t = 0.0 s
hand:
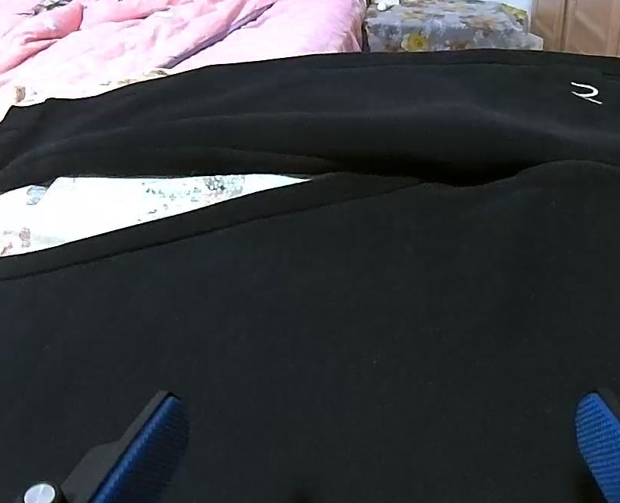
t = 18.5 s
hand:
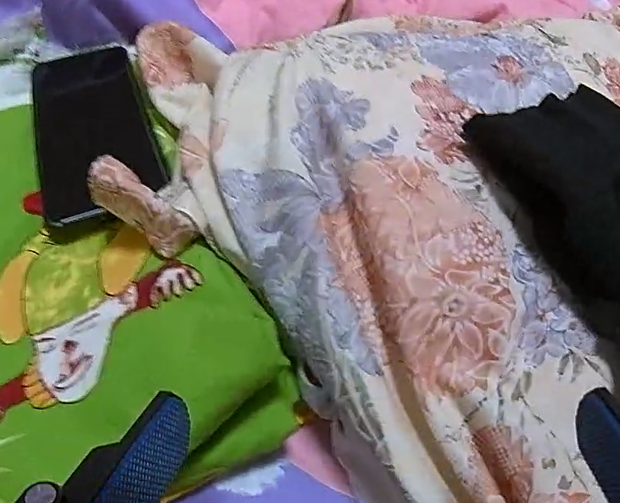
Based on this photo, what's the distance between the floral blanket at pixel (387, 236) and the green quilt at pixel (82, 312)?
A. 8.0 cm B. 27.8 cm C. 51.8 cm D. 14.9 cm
D.
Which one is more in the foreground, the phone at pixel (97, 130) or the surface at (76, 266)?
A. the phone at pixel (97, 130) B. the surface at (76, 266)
B.
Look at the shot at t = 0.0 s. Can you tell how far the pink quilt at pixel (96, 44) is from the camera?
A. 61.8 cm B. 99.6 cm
B.
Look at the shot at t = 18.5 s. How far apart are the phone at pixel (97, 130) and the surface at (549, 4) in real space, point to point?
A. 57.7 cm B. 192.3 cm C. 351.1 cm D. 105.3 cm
A.
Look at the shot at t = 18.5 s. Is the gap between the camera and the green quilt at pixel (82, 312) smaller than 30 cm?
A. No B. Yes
B.
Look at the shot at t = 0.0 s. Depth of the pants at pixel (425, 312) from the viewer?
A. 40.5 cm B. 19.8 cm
B.
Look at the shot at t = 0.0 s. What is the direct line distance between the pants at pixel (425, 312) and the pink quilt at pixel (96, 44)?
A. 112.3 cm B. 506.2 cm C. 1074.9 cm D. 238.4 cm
A.
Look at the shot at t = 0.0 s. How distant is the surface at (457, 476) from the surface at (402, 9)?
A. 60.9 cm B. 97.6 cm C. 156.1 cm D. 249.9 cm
C.
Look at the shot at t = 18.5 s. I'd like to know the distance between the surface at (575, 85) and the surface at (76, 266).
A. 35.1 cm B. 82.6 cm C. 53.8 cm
A.
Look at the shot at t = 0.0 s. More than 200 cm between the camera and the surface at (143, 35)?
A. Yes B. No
B.
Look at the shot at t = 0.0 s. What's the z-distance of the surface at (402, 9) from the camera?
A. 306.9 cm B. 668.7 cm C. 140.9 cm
C.
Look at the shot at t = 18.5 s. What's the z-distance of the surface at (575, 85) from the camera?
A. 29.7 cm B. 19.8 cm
A.
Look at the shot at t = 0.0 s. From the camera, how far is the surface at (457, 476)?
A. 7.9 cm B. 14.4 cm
B.
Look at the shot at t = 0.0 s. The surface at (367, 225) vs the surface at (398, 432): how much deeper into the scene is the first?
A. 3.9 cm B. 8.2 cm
B.
